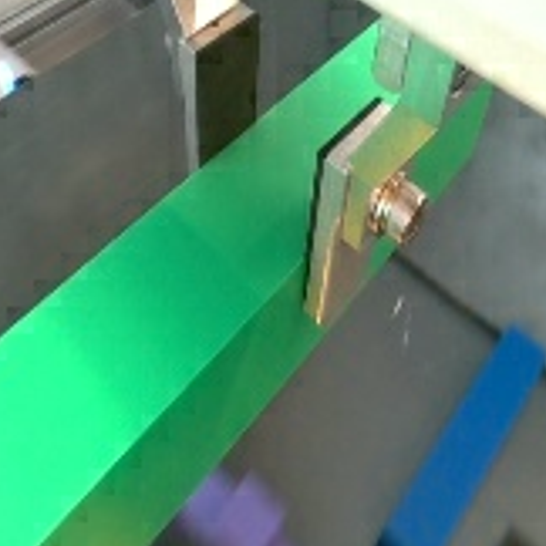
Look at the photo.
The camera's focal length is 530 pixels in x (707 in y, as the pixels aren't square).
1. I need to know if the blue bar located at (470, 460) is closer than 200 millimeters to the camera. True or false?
False.
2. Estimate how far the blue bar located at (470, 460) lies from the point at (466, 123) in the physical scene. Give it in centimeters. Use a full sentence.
distance from the point at (466, 123) to the blue bar located at (470, 460) is roughly 24.5 centimeters
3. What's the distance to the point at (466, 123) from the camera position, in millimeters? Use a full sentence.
Along the camera's viewing axis, the point at (466, 123) is 219 millimeters out.
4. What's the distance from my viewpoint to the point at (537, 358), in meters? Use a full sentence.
The point at (537, 358) has a depth from the camera of 0.453 meters.
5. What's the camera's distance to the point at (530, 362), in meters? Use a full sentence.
In camera coordinates, the point at (530, 362) has a depth of 0.452 meters.
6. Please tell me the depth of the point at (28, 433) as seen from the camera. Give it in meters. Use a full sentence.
Seen from the camera, the point at (28, 433) lies at a depth of 0.115 meters.
